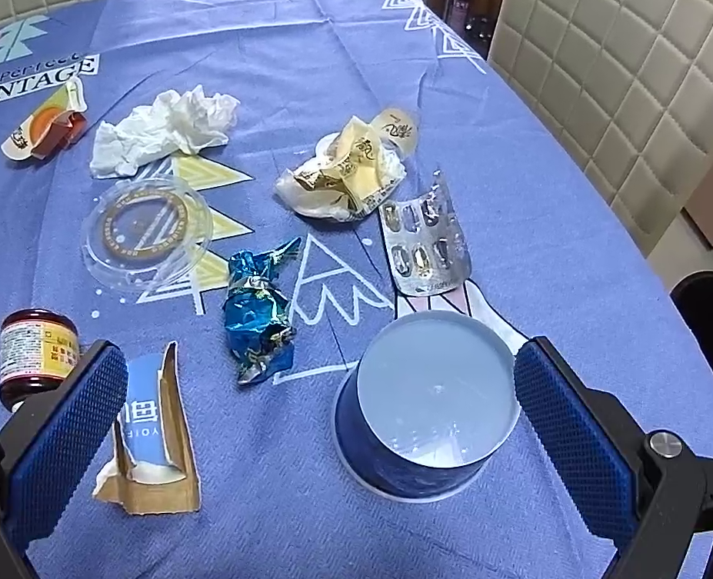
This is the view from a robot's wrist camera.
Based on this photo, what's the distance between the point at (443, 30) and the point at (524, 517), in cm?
46.4cm
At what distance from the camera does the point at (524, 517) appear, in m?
0.205m
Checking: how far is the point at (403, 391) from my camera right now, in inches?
7.3in
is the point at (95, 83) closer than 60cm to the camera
Yep
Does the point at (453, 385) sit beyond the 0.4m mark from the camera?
Nope
